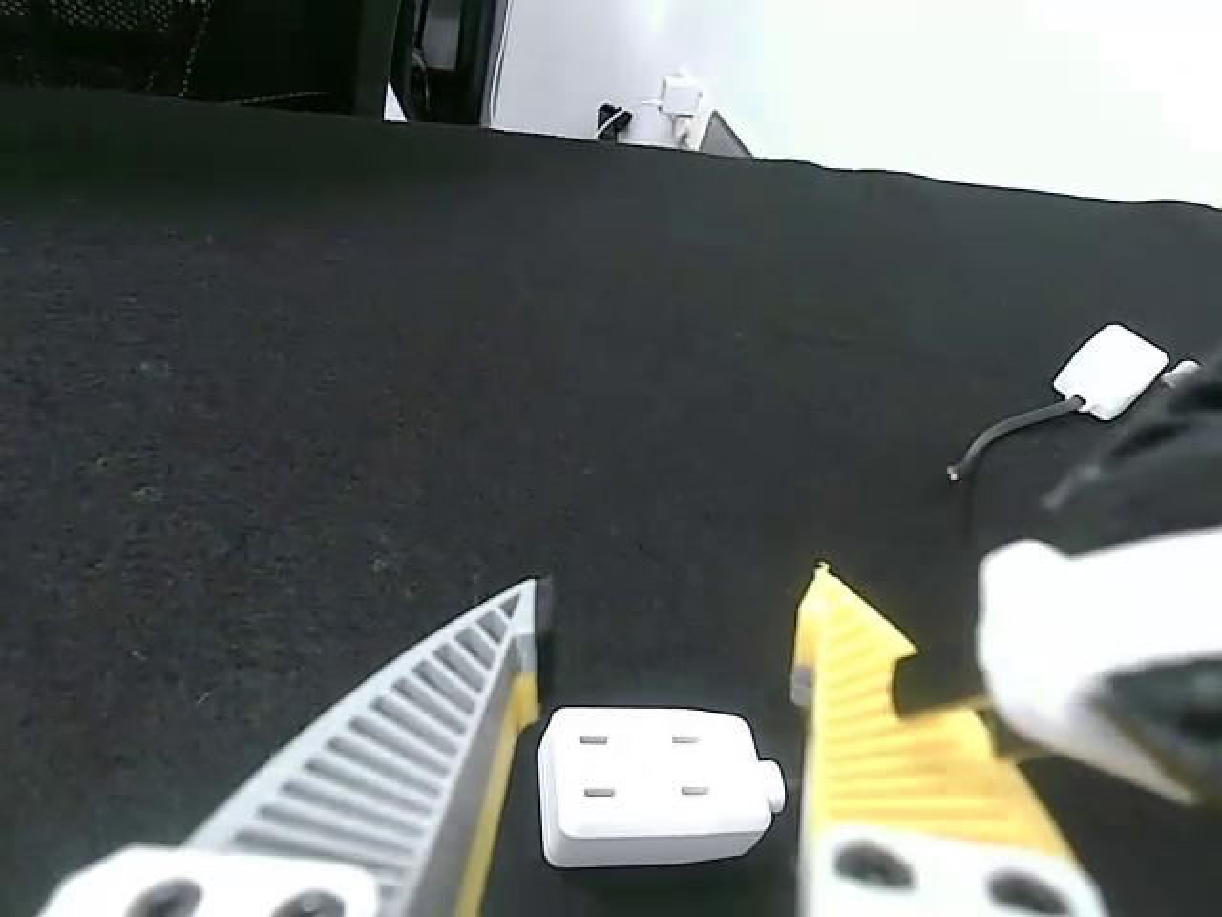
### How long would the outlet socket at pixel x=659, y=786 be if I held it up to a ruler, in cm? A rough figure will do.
6cm, roughly.

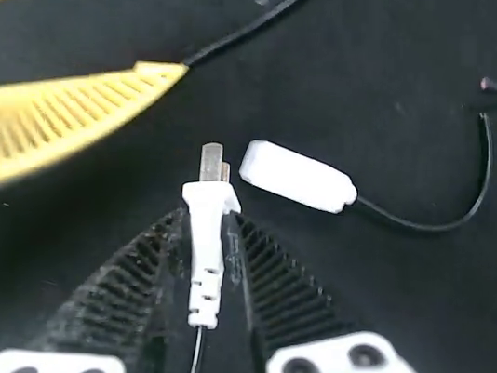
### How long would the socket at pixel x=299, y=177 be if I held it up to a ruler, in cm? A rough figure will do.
6cm, roughly.

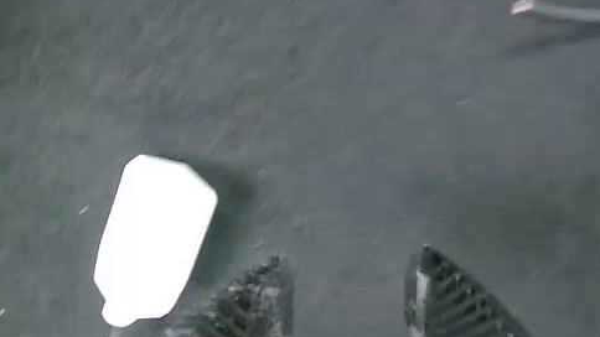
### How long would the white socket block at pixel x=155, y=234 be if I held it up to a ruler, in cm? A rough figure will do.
7cm, roughly.

